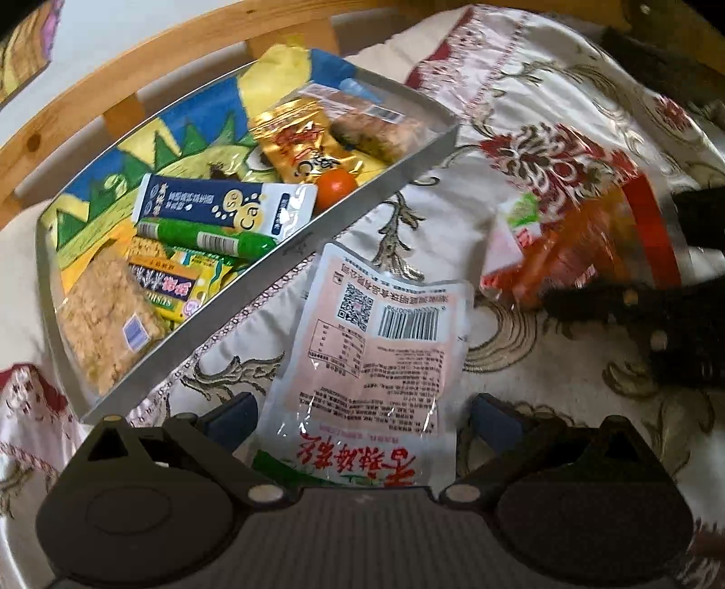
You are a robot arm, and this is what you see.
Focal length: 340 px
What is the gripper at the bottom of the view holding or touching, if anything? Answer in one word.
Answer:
Packet
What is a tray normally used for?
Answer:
Holding and carrying things
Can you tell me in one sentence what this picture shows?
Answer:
A black gripper is around a pink and white packet on a patterned cloth, beside a tray of packaged items and another dark gripper with an orange-red packet.
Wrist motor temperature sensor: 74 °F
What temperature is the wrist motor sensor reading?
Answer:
74 °F
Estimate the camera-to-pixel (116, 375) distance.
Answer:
The camera is 163 mm from pixel (116, 375).
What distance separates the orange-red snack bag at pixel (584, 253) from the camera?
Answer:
It's about 122 mm away.
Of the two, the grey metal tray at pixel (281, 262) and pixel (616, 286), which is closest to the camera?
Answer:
Looks like pixel (616, 286).
